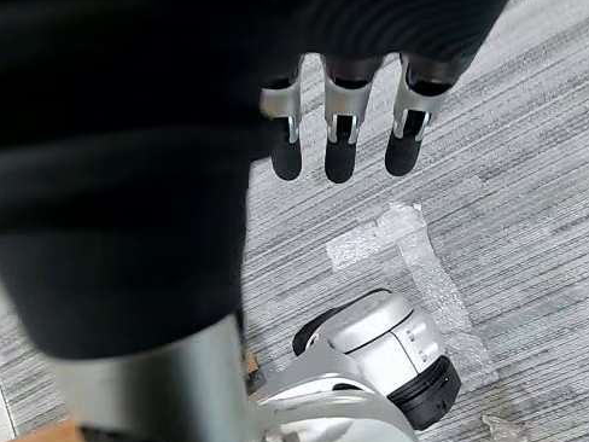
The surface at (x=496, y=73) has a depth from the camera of 66.7 cm.
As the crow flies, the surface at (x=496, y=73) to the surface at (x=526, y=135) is 12.8 cm.
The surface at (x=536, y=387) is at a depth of 57.0 cm.
